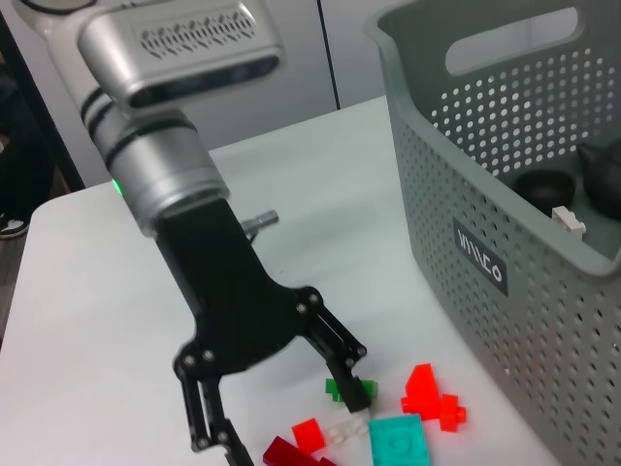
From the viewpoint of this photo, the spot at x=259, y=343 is 31.2 cm away.
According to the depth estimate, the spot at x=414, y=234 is 43.9 cm from the camera.
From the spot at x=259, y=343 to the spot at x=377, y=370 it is 12.0 cm.
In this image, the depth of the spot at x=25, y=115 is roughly 200.8 cm.
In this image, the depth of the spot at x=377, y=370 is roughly 40.2 cm.
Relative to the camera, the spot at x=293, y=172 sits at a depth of 65.6 cm.
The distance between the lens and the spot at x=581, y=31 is 45.8 cm.
